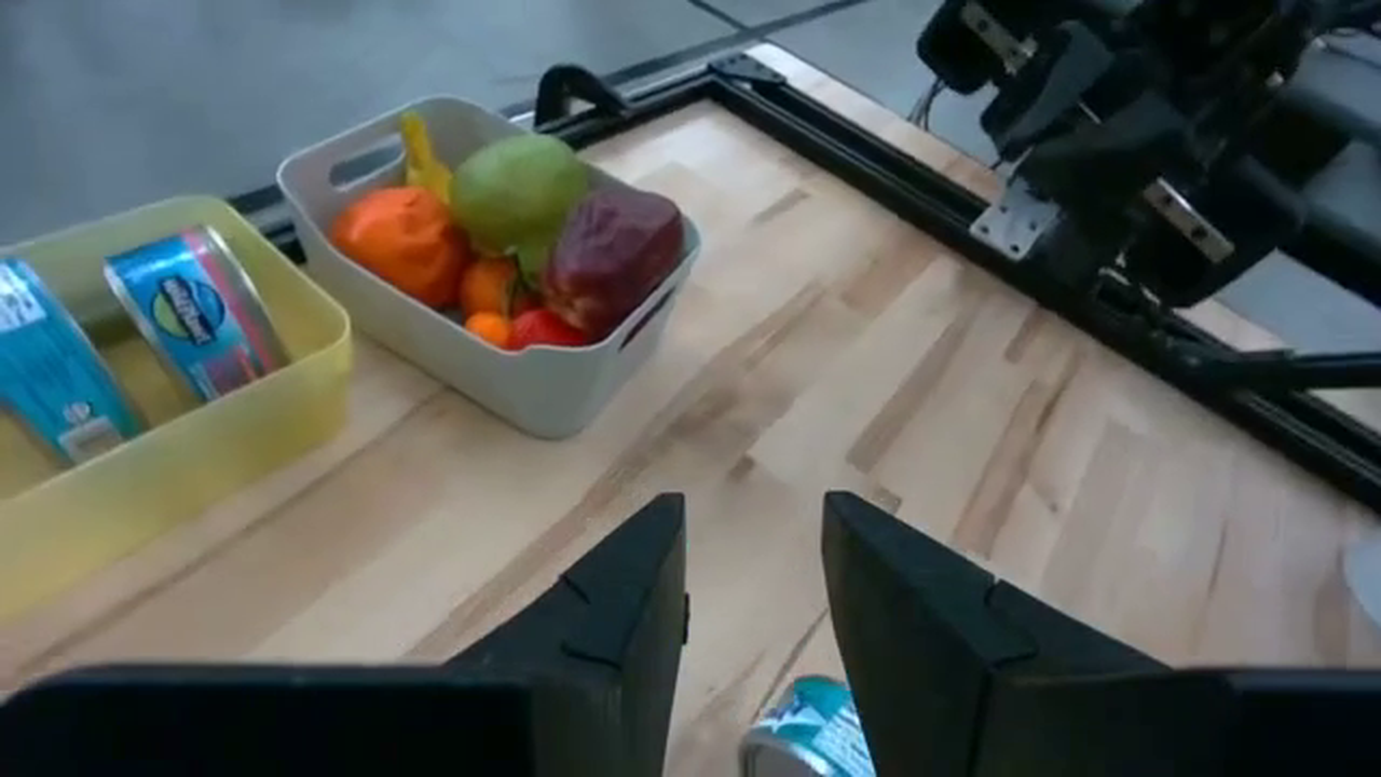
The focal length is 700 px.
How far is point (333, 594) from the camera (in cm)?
30.0
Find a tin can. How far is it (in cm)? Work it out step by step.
Pixel: (180, 281)
Edge pixels: (154, 242), (245, 384)
Apparent size = √((245 - 154)² + (384 - 242)²) = 169 px
Physical size ≈ 6.7 cm
Distance from the camera = focal length · physical size / apparent size = 700 · 6.7 / 169 = 27.8 cm
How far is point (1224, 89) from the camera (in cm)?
30.0
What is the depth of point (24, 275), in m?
0.262
